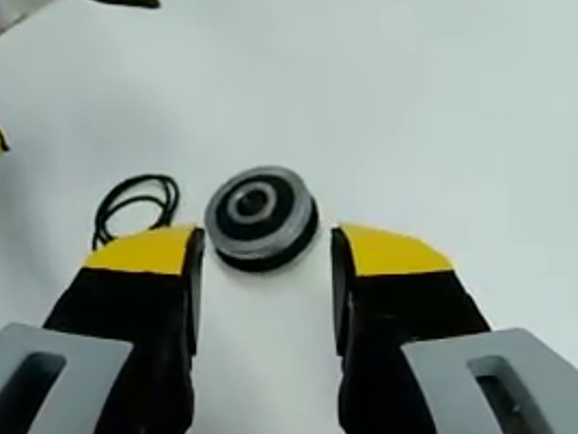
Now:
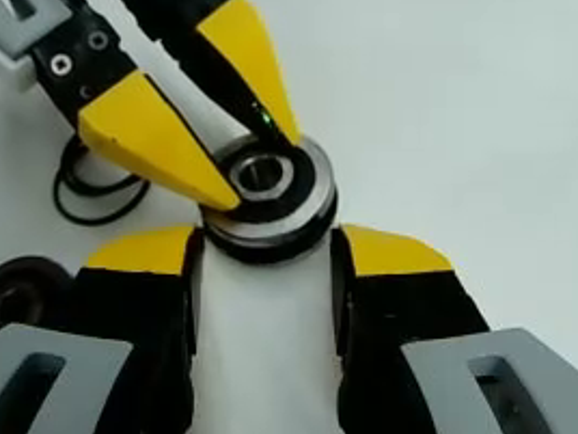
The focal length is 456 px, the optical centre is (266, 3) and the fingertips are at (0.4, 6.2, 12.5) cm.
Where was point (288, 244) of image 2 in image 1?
[283, 251]
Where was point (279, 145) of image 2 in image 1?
[264, 178]
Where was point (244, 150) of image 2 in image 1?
[236, 186]
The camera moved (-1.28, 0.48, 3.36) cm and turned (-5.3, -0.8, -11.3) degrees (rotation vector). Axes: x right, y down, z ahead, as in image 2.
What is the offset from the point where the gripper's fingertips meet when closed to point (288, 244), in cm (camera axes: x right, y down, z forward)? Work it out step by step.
In image 1: (283, 251)
Lens distortion: too large to triangulate
Depth: about 11.5 cm
Right of the camera: about 0.6 cm
Down from the camera: about 6.7 cm
From the fingertips = (right, down, depth) - fingertips = (0.6, 6.7, 11.5) - (0.4, 6.2, 12.5) = (0.2, 0.5, -1.0) cm
Between the fingers? yes
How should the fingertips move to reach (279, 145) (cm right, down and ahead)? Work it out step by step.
In image 1: (264, 178)
Lens distortion: too large to triangulate
Depth: about 13.4 cm
Right of the camera = (x - centre x) * depth / focal length = (279 - 266) * 13.4 / 456 = 0.4 cm
Down from the camera = (y - centre y) * depth / focal length = (145 - 3) * 13.4 / 456 = 4.2 cm
From the fingertips = (right, down, depth) - fingertips = (0.4, 4.2, 13.4) - (0.4, 6.2, 12.5) = (0.0, -2.0, 0.9) cm
Between the fingers? no
